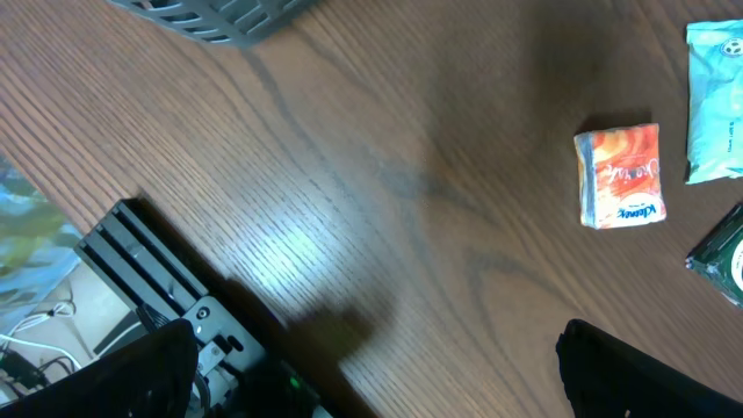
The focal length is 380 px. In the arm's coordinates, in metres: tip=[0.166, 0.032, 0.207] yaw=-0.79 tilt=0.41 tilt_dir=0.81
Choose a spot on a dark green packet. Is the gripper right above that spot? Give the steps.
Dark green packet: pixel (715, 257)
Spot straight below the gripper: (376, 236)
Gap right in the picture ≈ 0.260 m
Gap up in the picture ≈ -0.012 m
Picture right, in the arm's axes = (cos(yaw), sin(yaw)) = (cos(-0.79), sin(-0.79)) = (0.704, -0.710)
Picture up, in the arm's axes = (-sin(yaw), cos(yaw)) = (0.710, 0.704)
Move = gap right * picture right + gap up * picture up = 0.260 * (0.704, -0.710) + (-0.012) * (0.710, 0.704) = (0.175, -0.193) m
Target = tip + move = (0.166, 0.032) + (0.175, -0.193) = (0.341, -0.161) m
Distance to move = sqrt(0.175^2 + (-0.193)^2) = 0.261 m
Lined up (within 0.02 m)? 0.261 >= 0.02, so no
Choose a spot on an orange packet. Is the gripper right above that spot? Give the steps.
Orange packet: pixel (618, 151)
Spot straight below the gripper: (376, 236)
Gap right in the picture ≈ 0.173 m
Gap up in the picture ≈ 0.068 m
Picture right, in the arm's axes = (cos(yaw), sin(yaw)) = (cos(-0.79), sin(-0.79)) = (0.704, -0.710)
Picture up, in the arm's axes = (-sin(yaw), cos(yaw)) = (0.710, 0.704)
Move = gap right * picture right + gap up * picture up = 0.173 * (0.704, -0.710) + 0.068 * (0.710, 0.704) = (0.170, -0.075) m
Target = tip + move = (0.166, 0.032) + (0.170, -0.075) = (0.336, -0.043) m
Distance to move = sqrt(0.170^2 + (-0.075)^2) = 0.186 m
Lined up (within 0.02 m)? 0.186 >= 0.02, so no
